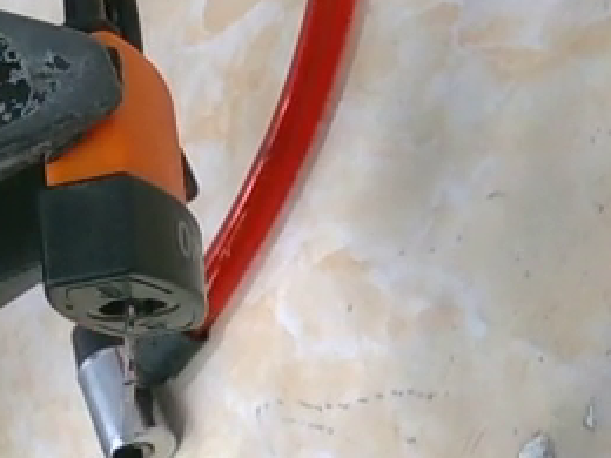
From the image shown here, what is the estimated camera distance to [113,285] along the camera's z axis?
13.9 centimetres

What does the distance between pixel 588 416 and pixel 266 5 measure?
0.587 ft

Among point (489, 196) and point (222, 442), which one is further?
point (222, 442)

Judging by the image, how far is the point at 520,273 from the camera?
22.1cm

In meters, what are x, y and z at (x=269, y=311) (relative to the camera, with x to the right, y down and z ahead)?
(-0.012, 0.026, 0.286)

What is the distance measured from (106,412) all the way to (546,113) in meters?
0.168

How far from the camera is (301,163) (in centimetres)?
28.6

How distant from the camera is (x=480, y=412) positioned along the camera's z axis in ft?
0.723

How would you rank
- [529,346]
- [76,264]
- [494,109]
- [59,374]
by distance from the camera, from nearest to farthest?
[76,264] < [529,346] < [494,109] < [59,374]

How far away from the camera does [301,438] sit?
26.3 centimetres

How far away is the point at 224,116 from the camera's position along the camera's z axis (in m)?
0.324

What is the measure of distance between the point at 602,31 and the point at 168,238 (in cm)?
12.2

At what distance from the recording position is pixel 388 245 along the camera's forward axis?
0.833 ft

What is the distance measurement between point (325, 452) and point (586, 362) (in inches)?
3.19

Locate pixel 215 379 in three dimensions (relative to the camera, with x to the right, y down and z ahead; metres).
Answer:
(-0.030, 0.049, 0.299)

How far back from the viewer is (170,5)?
0.366 m

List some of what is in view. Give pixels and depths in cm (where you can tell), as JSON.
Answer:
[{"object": "padlock", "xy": [116, 217], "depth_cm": 13.8}, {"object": "key", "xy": [128, 452]}]

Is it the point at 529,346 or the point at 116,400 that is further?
the point at 116,400
